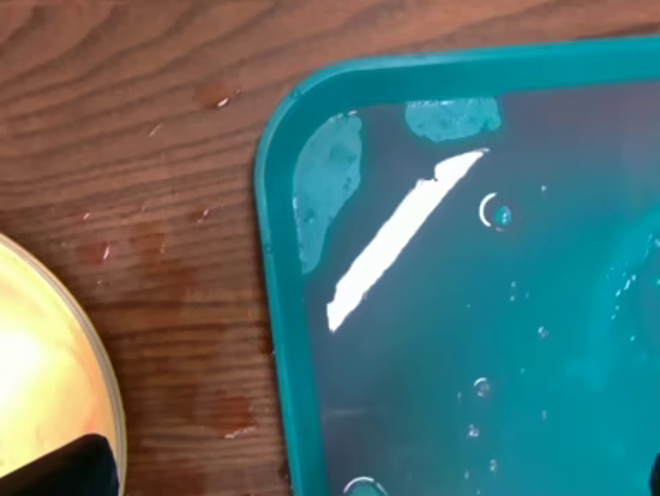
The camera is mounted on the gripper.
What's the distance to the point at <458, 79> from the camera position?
23 cm.

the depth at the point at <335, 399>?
23 cm.

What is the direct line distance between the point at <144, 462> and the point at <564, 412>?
18 cm.

